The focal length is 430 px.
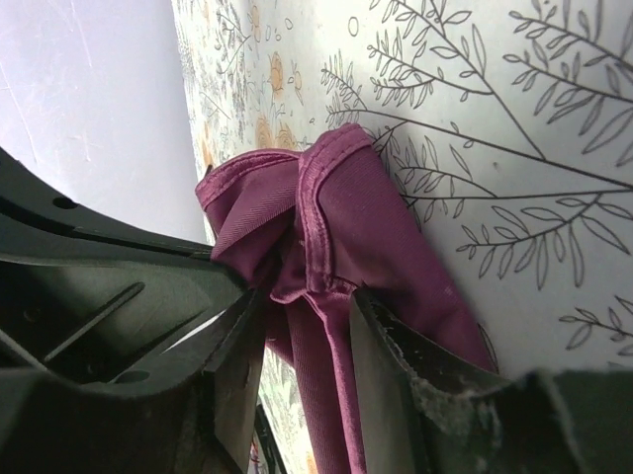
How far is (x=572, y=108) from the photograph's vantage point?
0.235 feet

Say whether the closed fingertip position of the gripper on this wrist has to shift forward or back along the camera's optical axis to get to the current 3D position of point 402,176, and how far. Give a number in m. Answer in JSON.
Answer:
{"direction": "back", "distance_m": 0.025}

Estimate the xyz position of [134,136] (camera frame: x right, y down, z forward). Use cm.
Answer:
(-26.9, -14.8, 62.5)

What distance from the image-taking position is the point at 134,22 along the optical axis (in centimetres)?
55.1

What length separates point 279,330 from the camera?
15.7 cm

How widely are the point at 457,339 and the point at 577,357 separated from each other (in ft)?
0.097

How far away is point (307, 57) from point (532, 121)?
112 mm

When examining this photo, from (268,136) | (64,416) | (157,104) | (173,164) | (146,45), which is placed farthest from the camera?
(173,164)

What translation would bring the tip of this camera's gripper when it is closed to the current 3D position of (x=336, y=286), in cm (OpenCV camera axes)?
(0.9, -0.5, -1.8)

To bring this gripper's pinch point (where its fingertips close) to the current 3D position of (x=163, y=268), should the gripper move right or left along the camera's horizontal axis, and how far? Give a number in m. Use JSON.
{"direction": "left", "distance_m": 0.047}

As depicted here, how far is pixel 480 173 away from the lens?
9.4cm

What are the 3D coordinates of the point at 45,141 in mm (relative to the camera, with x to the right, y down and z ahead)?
(-376, -132, 583)

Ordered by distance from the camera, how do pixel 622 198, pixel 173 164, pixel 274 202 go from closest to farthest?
pixel 622 198 < pixel 274 202 < pixel 173 164

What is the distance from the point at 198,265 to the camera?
0.464 ft

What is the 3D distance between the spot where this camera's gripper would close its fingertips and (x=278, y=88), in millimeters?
112

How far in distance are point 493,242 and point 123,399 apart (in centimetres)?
8.0

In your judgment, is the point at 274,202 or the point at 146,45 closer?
the point at 274,202

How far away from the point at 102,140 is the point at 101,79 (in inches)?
3.41

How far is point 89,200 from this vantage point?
2.124 feet

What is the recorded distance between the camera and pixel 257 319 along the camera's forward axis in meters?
0.119

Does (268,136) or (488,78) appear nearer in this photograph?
(488,78)

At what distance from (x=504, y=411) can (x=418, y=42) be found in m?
0.094

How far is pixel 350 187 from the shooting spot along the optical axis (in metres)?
0.121

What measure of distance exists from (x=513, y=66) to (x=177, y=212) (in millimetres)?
692

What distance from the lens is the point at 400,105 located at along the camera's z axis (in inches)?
4.62

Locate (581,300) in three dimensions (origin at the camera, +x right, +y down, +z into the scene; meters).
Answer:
(0.048, 0.012, 0.077)
